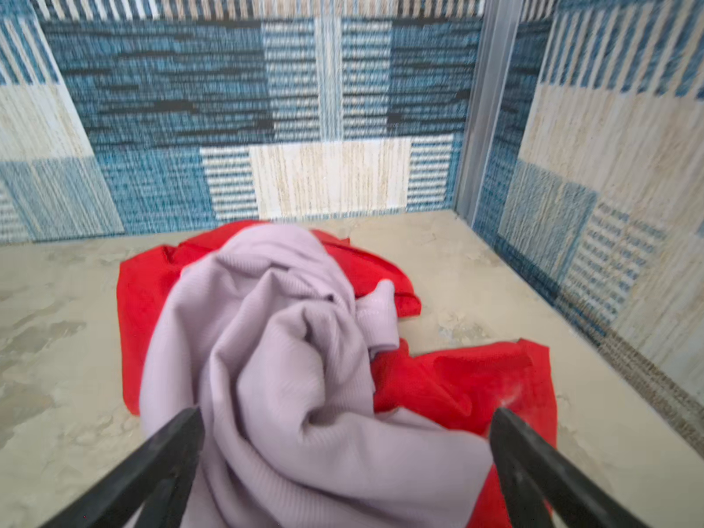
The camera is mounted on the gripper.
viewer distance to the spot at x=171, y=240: 0.424m
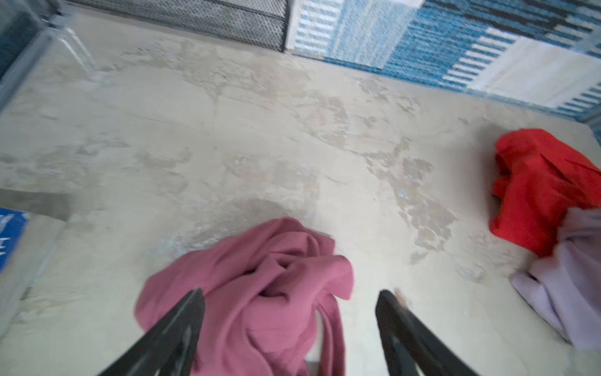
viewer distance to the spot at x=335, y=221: 0.300m
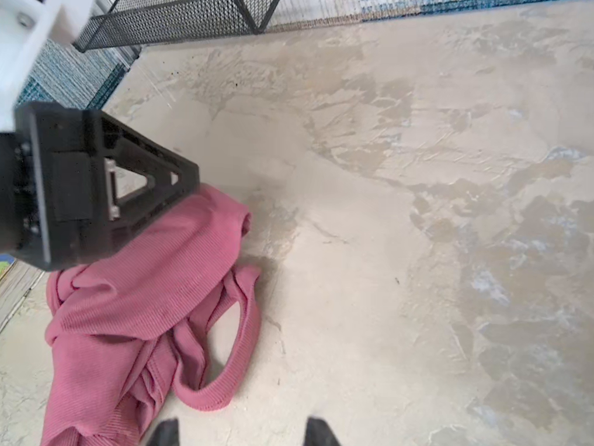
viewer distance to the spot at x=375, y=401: 0.253m
